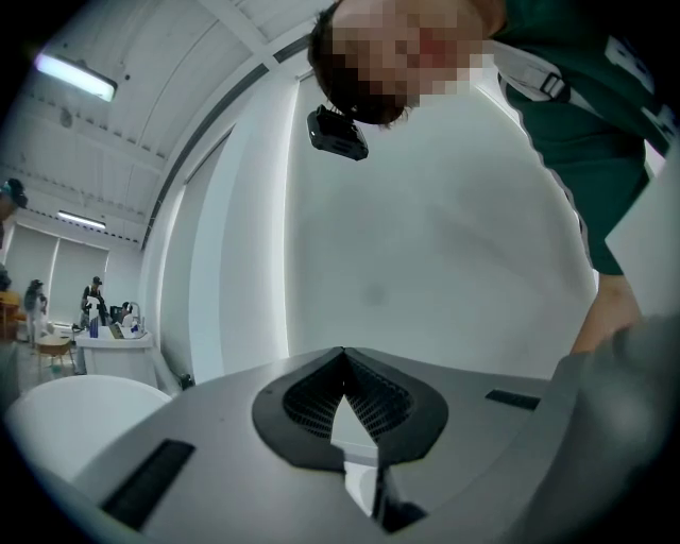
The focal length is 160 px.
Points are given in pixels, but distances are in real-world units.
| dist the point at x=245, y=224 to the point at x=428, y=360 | 19.4 inches |
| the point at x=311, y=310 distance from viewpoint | 14.4 inches |
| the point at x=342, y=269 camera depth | 13.7 inches |
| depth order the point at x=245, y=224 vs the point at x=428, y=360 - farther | The point at x=245, y=224 |
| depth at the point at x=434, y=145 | 11.4 inches |
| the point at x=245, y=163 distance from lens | 14.5 inches |
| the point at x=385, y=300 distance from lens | 11.8 inches |
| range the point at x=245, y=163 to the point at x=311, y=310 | 17.9 inches |
